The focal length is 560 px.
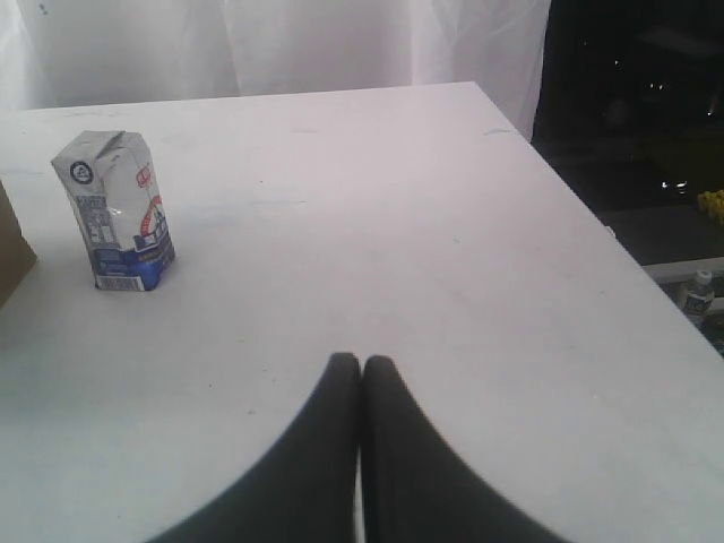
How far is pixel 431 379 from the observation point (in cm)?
32.1

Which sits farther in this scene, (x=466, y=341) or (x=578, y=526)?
(x=466, y=341)

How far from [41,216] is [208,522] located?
507 millimetres

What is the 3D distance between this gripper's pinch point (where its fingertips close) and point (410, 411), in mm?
30

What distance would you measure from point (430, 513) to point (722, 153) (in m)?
3.04

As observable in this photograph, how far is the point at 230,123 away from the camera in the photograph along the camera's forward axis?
646 mm

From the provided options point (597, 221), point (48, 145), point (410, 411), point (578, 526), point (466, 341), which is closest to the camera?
point (410, 411)

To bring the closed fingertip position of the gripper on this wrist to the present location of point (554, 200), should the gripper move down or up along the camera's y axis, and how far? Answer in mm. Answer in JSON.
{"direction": "up", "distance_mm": 69}

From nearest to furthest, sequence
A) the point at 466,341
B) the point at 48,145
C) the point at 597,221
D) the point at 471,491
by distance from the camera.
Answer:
the point at 471,491 → the point at 466,341 → the point at 597,221 → the point at 48,145

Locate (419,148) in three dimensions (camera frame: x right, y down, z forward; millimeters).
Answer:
(59, -98, 567)

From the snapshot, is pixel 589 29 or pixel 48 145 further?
pixel 589 29

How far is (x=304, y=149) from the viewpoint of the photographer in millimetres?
579

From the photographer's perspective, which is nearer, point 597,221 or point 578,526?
point 578,526

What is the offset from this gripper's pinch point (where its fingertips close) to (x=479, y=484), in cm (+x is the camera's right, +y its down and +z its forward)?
(1.6, -0.1, -4.7)

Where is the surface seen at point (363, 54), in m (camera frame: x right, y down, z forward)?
(0.004, -0.266, 0.781)

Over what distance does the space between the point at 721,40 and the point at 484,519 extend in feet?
8.70

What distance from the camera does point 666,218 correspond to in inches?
88.24

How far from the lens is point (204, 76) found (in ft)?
2.54

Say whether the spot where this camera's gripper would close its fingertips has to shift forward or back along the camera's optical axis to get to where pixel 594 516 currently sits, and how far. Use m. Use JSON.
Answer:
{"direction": "forward", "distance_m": 0.132}

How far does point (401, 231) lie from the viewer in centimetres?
44.6

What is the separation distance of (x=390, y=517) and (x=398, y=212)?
1.348 feet

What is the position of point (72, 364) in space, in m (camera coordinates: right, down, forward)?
(-0.176, 0.073, 0.345)

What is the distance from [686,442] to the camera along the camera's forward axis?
280mm

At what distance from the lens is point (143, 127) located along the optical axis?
649 mm

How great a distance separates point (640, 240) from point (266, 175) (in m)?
1.96

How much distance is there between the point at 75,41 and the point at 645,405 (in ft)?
2.47

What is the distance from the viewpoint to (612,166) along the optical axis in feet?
8.22
